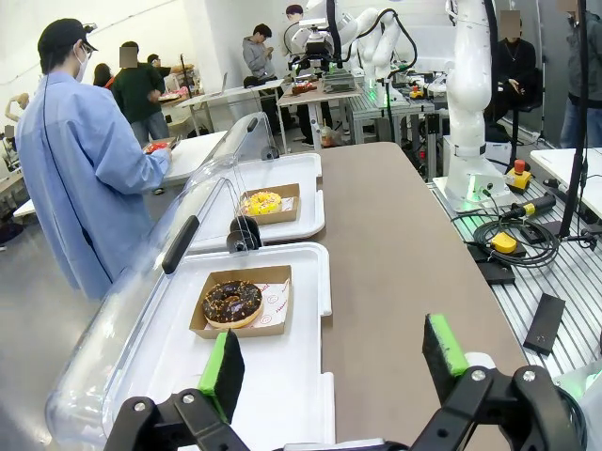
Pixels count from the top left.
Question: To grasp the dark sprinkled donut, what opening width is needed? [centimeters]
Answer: 8.9

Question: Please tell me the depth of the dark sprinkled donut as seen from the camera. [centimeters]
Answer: 49.7

